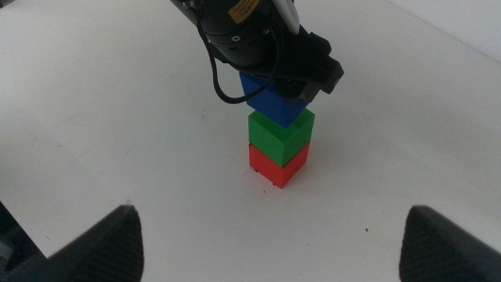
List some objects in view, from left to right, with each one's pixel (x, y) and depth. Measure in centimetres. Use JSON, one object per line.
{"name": "red cube", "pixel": [279, 176], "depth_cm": 48.2}
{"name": "green cube", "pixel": [280, 144], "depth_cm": 42.3}

